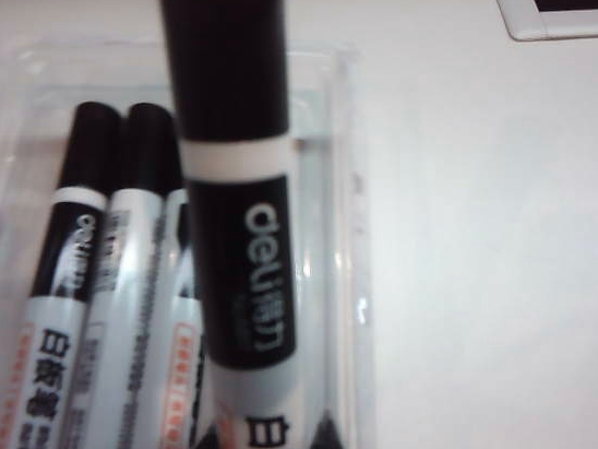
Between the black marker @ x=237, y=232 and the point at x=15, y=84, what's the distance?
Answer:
around 159 millimeters
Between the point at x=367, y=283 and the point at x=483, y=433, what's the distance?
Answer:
around 51 millimeters
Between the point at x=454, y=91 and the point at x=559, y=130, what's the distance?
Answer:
around 39 millimeters
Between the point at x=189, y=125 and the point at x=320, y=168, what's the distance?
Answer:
around 108 millimeters
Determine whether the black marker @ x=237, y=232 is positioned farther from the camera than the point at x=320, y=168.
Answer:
no
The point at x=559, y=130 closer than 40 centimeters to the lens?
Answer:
yes
